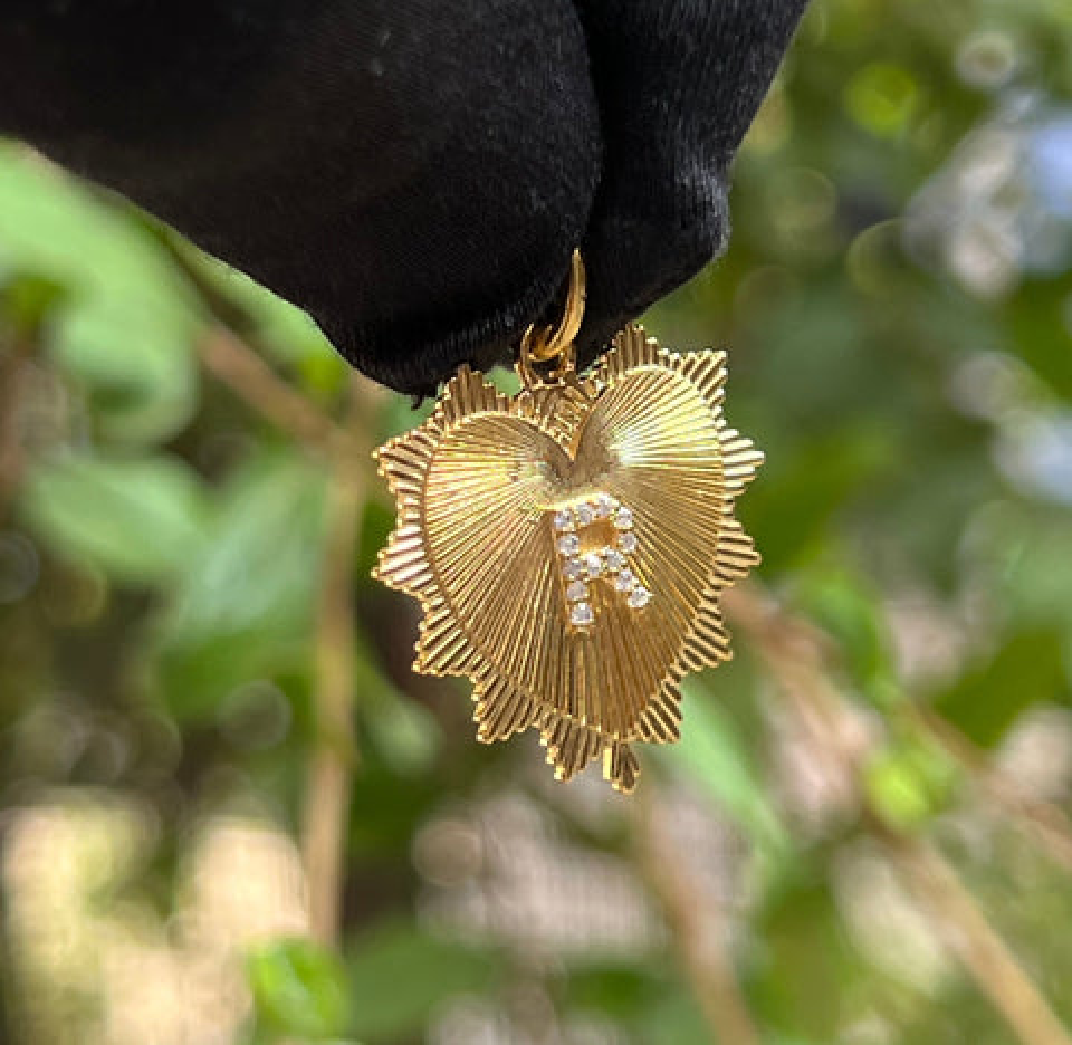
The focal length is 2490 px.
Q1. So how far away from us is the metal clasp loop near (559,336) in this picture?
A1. about 14.0 cm

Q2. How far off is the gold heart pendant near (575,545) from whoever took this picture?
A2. about 14.4 cm

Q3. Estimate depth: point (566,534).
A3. about 14.4 cm

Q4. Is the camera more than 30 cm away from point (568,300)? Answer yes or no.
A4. no

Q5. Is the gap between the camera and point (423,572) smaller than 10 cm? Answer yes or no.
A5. no

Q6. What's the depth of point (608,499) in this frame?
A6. about 14.4 cm

